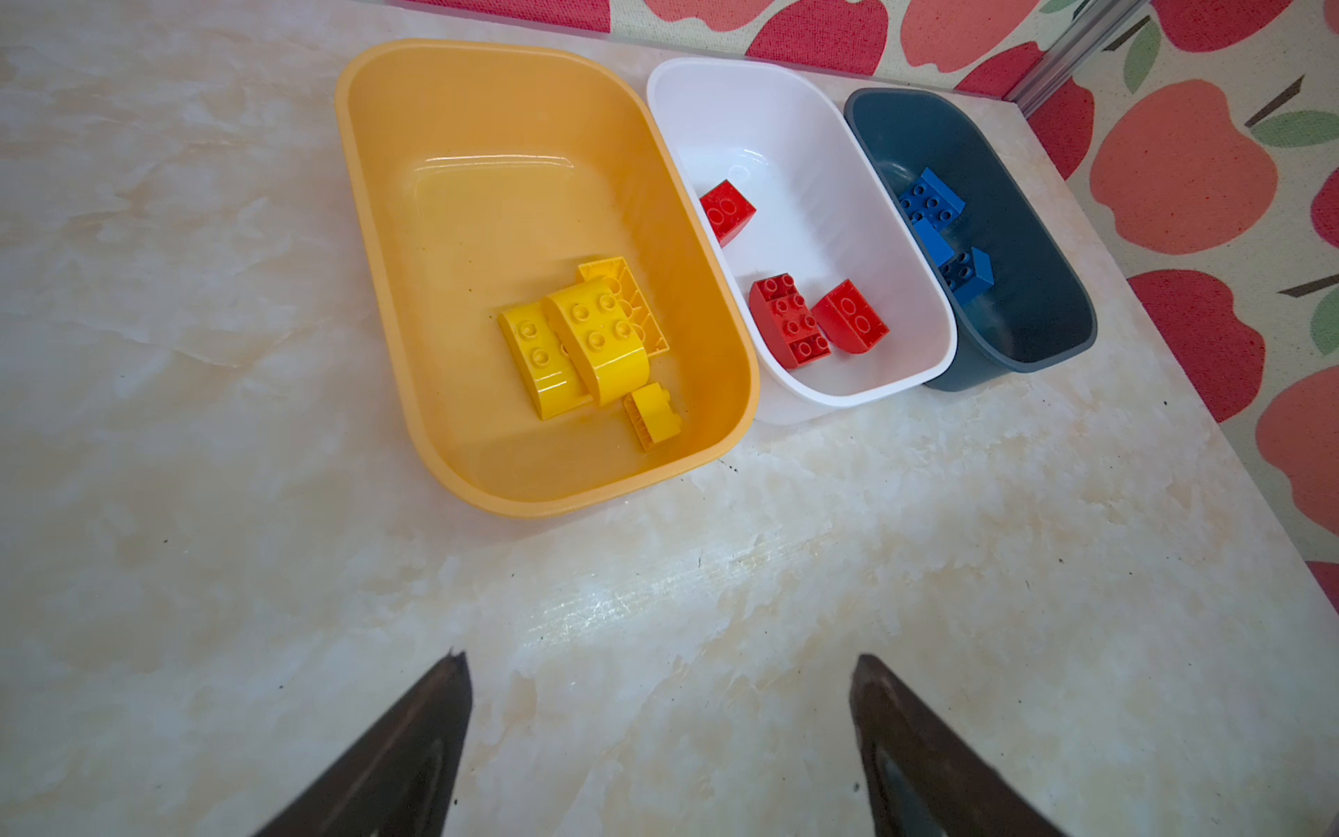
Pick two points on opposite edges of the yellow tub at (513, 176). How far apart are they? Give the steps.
Actual span ≈ 16.4 cm
Edge pixels: (378, 303), (695, 222)
Span in the image = √((695 − 378)² + (303 − 222)²) = 327 px
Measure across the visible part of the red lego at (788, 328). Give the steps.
Actual span ≈ 6.3 cm
Edge pixels: (762, 280), (808, 363)
Span in the image = √((808 − 762)² + (363 − 280)²) = 95 px
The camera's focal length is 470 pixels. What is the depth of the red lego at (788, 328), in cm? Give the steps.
Depth = focal length × actual span ÷ span in the image = 470 × 6.3 ÷ 95 = 31.2 cm
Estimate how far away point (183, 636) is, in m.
0.185
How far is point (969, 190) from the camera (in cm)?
42.9
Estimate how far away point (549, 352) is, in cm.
25.3
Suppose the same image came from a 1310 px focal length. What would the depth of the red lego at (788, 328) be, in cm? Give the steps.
Depth = focal length × actual span ÷ span in the image = 1310 × 6.3 ÷ 95 = 86.9 cm
